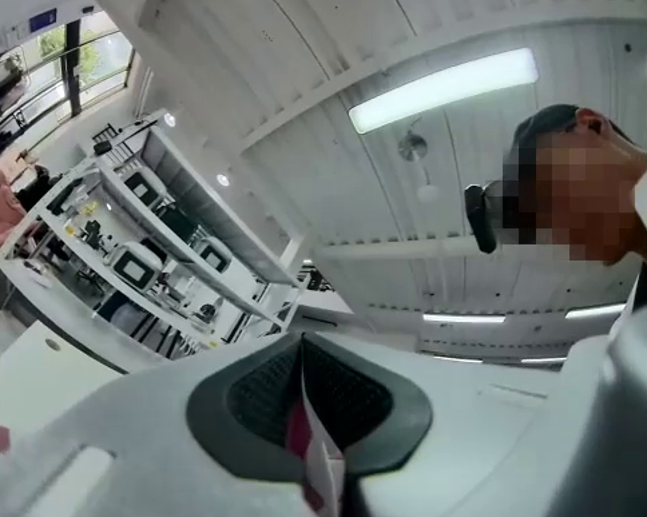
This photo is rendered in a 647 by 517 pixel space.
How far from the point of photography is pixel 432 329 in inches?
181.34

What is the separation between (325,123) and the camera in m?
1.67

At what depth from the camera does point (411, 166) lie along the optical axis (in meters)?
1.76

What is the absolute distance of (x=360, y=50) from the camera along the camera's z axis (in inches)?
41.16

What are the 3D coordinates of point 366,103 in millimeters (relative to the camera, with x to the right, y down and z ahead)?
(313, -1009, 1107)

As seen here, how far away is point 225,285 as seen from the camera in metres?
1.43

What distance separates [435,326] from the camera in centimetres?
444.9

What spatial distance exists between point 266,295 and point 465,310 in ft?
11.72

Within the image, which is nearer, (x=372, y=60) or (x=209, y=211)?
(x=372, y=60)

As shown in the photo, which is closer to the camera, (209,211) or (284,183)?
(209,211)

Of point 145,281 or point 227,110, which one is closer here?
point 145,281

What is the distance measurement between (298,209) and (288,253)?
0.65 m

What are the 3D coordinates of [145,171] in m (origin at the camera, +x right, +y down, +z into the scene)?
(-1.247, -0.589, 1.020)

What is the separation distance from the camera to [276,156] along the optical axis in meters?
2.17

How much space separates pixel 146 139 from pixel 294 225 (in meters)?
2.01

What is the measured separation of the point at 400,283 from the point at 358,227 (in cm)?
142.0

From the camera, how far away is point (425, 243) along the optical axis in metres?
2.42
